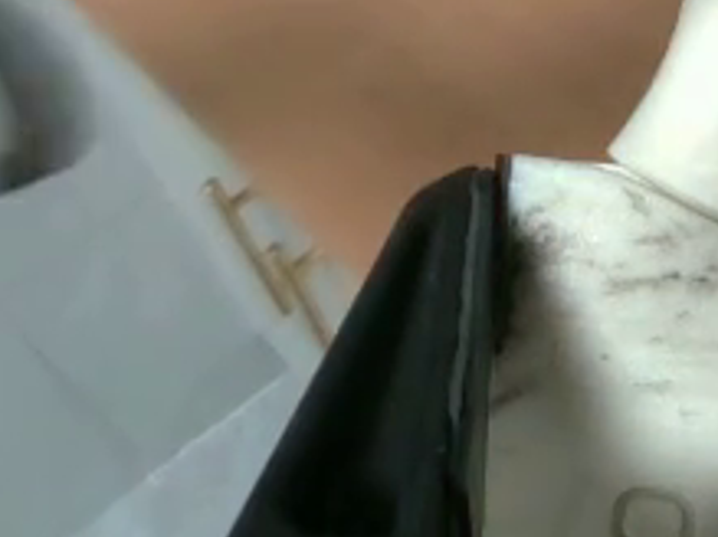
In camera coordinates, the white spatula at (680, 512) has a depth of 112 mm.
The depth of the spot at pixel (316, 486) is 89 mm.
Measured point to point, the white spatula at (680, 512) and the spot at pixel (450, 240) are 38 mm apart.
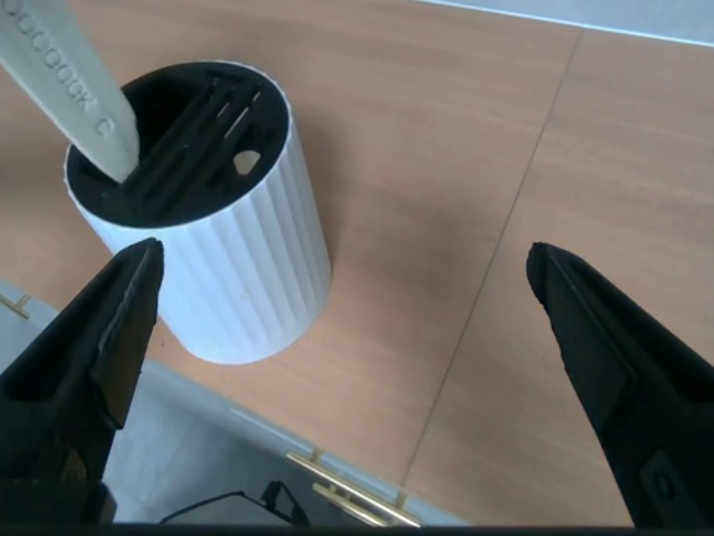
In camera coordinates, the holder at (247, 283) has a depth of 323 mm.
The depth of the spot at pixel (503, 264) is 474 mm.
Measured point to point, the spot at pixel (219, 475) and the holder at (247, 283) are 1027 mm apart.
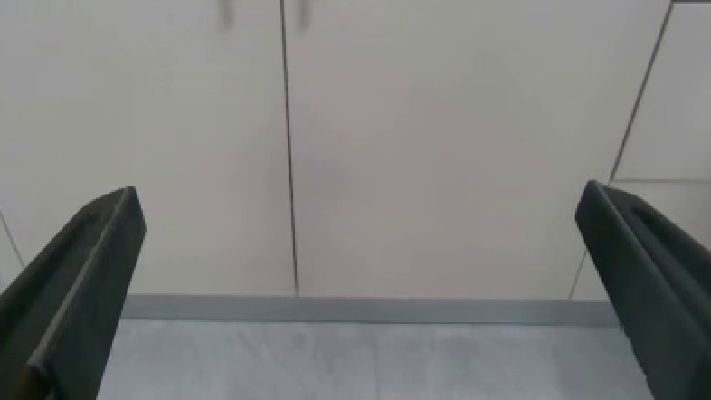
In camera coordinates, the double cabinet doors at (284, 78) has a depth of 692 mm.
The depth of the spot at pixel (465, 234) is 851 mm.
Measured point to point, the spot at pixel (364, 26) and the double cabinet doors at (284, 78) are 110 mm apart.
